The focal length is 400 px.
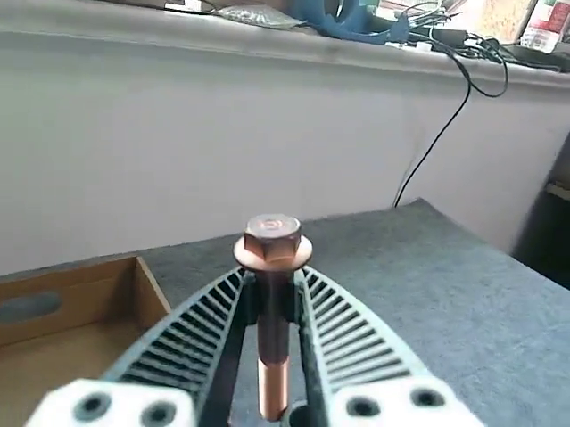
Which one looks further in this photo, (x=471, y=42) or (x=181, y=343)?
(x=471, y=42)

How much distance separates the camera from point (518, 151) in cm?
82.8

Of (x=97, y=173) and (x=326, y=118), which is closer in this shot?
(x=97, y=173)

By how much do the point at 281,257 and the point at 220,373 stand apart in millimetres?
34

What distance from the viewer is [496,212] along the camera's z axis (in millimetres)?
910

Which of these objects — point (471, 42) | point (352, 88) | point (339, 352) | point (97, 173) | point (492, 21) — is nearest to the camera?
point (339, 352)

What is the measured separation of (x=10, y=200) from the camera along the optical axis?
1.245ft

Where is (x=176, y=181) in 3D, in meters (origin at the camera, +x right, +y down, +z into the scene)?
(-0.125, -0.037, 0.463)

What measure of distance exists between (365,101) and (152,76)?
0.287m

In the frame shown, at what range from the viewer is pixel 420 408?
6.9 cm

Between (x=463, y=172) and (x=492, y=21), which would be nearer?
(x=463, y=172)

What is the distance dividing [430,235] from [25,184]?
1.833ft

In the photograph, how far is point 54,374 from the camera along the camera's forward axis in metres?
0.323

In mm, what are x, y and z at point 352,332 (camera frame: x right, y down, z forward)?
(15, 26, 90)

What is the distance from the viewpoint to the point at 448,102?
2.102 ft

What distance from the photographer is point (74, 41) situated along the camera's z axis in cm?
34.4

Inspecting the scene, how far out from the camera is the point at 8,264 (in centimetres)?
40.8

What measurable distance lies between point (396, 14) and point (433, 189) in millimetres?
338

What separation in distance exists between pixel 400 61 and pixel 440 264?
0.936 feet

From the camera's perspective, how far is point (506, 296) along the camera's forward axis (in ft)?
1.750

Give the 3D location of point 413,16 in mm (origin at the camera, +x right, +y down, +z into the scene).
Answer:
(184, -282, 577)

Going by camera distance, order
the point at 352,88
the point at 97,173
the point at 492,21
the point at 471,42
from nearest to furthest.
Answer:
the point at 97,173
the point at 352,88
the point at 471,42
the point at 492,21

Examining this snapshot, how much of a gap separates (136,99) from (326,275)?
0.981 ft
